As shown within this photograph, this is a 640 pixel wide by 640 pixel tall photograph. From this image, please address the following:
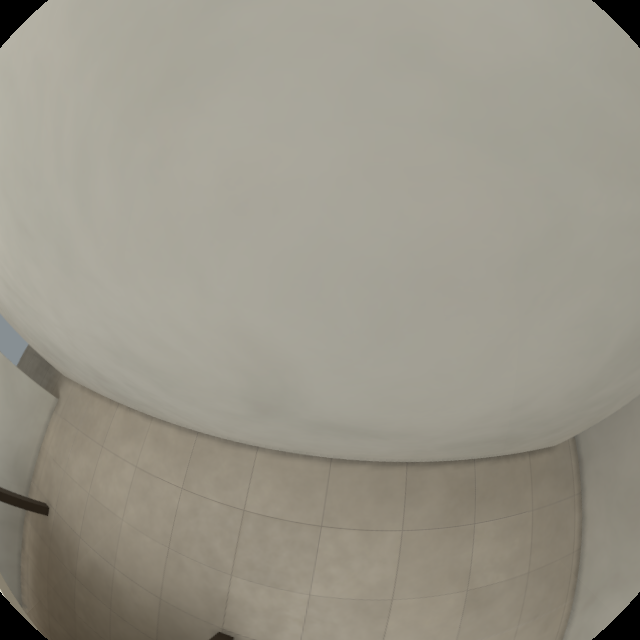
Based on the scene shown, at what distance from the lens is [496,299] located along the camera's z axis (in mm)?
199

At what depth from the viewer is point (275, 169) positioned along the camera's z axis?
145mm

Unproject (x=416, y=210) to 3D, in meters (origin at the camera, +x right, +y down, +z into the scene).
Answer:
(0.066, -0.075, 0.153)

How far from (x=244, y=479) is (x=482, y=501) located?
1.024m

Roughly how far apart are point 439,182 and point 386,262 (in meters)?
0.076

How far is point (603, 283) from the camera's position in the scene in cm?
14.5

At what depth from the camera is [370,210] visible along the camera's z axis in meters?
0.160

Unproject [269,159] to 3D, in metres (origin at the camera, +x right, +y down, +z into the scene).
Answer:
(-0.033, -0.104, 0.140)

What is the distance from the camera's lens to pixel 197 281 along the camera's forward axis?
239 millimetres

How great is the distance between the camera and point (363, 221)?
0.168 metres

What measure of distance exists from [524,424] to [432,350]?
1.696ft

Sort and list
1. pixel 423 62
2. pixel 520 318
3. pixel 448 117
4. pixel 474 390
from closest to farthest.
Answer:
pixel 423 62 < pixel 448 117 < pixel 520 318 < pixel 474 390

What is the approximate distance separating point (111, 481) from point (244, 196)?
5.148 ft

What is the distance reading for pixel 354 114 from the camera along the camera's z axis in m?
0.111

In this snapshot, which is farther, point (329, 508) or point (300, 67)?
point (329, 508)

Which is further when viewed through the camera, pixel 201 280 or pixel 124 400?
pixel 124 400

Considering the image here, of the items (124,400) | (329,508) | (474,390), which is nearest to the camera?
(474,390)

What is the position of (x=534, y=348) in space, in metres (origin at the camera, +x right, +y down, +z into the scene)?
(0.276, 0.037, 0.242)

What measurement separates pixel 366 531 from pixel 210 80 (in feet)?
3.860

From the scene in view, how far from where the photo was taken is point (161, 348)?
0.380 metres

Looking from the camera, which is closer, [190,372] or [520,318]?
[520,318]

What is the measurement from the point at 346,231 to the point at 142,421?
4.815 ft

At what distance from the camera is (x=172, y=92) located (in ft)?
0.321
